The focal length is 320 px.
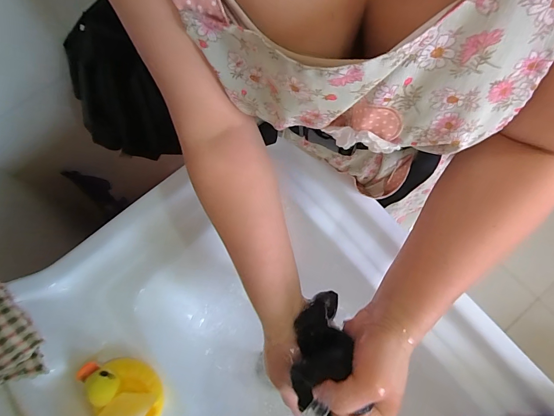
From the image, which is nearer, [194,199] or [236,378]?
[194,199]

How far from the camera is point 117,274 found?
0.440 meters

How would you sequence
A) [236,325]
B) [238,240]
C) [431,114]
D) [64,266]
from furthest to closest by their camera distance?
1. [236,325]
2. [64,266]
3. [238,240]
4. [431,114]

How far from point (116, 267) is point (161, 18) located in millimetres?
348

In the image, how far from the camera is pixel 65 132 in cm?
81.2

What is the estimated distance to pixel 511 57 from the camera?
0.620 ft

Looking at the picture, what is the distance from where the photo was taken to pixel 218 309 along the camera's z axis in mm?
541

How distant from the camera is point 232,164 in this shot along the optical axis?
30.7 centimetres

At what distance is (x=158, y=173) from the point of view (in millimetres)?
1000

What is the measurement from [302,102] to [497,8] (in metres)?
0.108

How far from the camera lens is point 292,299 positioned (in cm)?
33.0

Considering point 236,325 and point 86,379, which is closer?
point 86,379

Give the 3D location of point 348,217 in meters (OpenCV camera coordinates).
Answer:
(0.099, 0.014, 0.463)

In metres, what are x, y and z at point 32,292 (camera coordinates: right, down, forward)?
(-0.313, 0.108, 0.391)

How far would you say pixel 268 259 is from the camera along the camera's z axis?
319 mm

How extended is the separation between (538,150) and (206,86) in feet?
0.851

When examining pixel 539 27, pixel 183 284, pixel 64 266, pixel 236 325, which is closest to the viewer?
pixel 539 27

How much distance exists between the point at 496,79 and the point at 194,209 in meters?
0.355

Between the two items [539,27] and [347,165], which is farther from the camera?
[347,165]

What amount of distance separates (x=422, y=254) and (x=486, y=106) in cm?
13.3

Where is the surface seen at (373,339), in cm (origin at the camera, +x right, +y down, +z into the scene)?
(8.1, 11.3, 28.4)

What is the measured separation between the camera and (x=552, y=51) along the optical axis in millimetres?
184

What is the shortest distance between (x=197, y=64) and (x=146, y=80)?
0.358 metres
